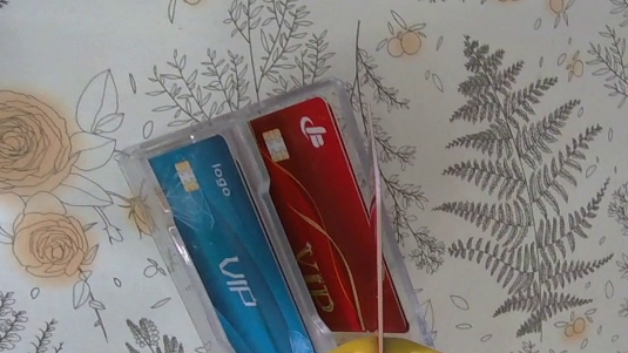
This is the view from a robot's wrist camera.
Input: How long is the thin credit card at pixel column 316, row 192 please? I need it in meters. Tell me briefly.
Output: 0.074 meters end to end.
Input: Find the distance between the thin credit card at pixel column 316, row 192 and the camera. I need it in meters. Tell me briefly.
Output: About 0.145 meters.
